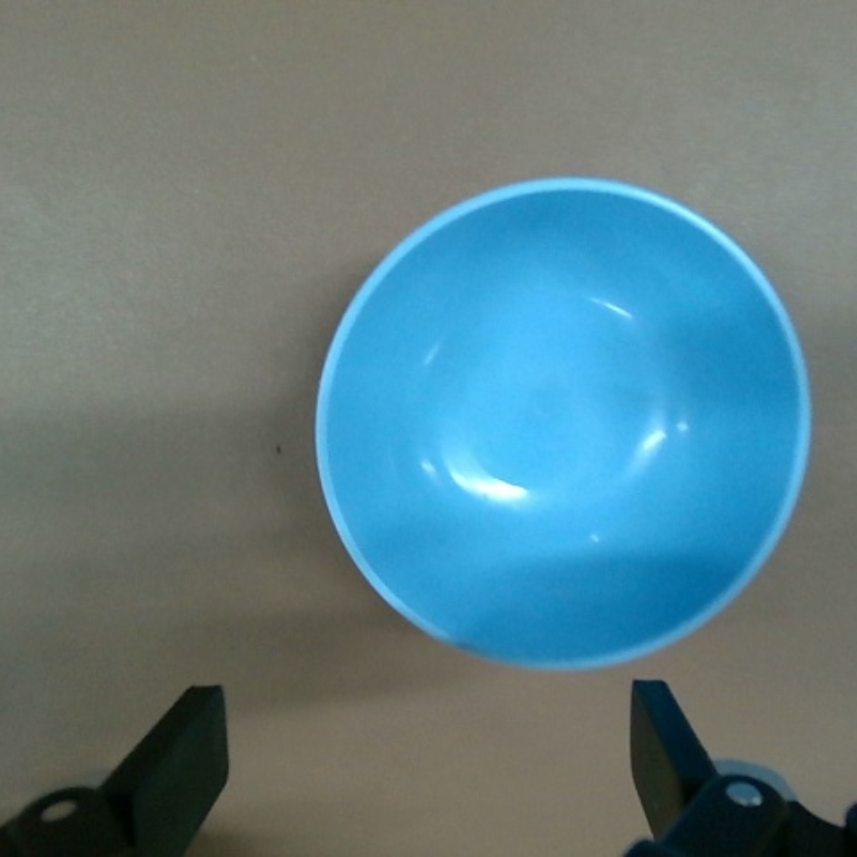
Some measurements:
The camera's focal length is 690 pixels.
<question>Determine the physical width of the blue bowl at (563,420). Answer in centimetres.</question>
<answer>13.5 centimetres</answer>
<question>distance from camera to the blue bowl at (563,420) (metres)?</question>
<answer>0.236 metres</answer>
